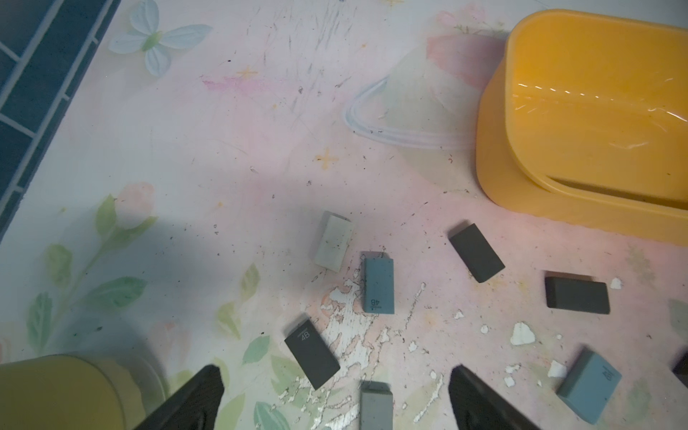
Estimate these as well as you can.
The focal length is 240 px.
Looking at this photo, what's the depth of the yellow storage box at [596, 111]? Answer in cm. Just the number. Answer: 25
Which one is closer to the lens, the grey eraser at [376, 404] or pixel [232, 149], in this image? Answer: grey eraser at [376, 404]
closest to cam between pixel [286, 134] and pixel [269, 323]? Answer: pixel [269, 323]
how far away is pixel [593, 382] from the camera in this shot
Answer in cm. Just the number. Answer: 19
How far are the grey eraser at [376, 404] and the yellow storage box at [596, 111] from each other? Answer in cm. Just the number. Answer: 35
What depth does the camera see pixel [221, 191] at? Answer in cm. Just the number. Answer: 24
